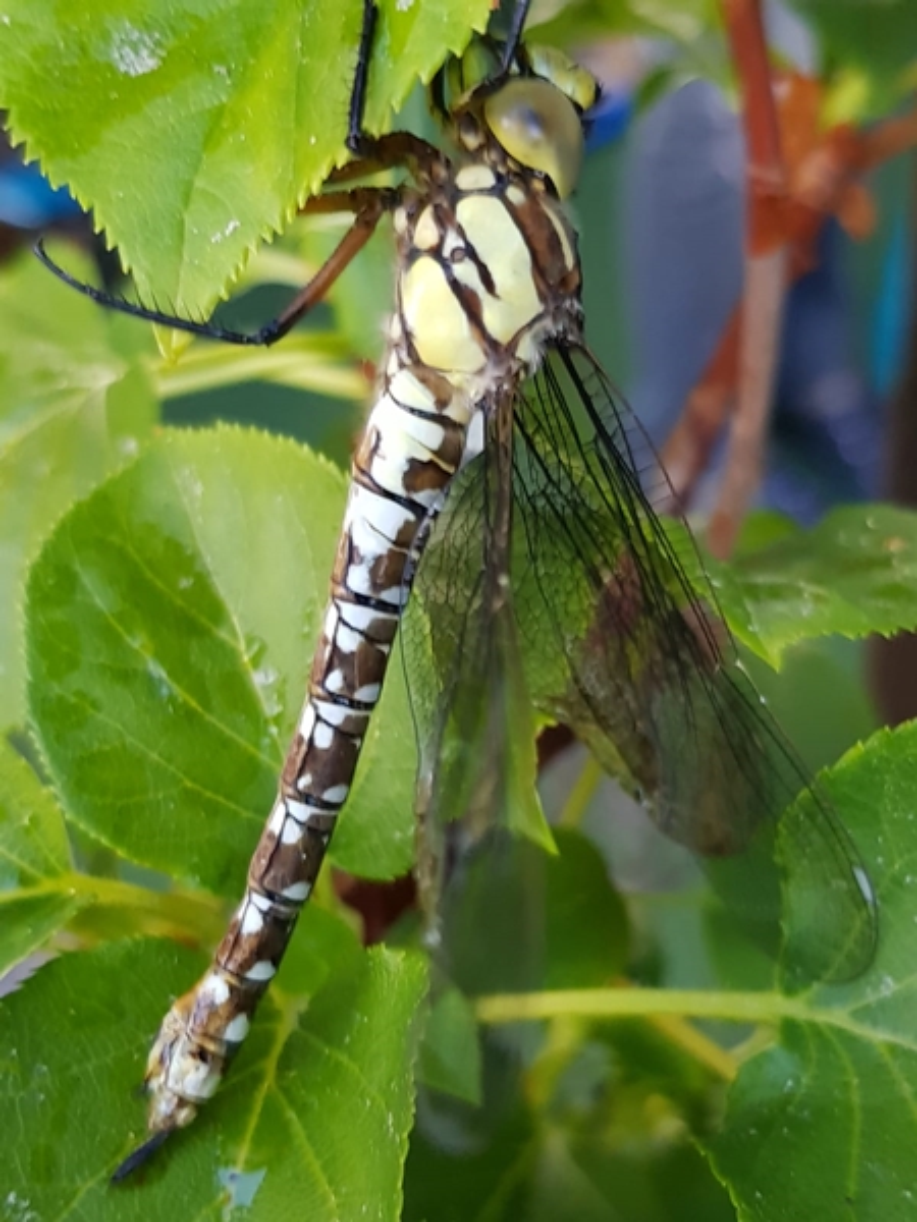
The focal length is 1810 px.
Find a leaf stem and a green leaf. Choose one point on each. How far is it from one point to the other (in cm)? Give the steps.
Leaf stem: at (642, 1005), depth ≈ 11.6 cm
Green leaf: at (198, 656), depth ≈ 11.7 cm
Offset in the image plane ≈ 3.6 cm
Depth offset = 11.7 − 11.6 = 0.1 cm
Total distance = √(offset in the image plane² + depth offset²) = √(3.6² + 0.1²) = 3.6 cm
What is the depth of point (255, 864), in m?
0.119
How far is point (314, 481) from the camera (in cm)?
11.8
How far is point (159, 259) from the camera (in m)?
0.094
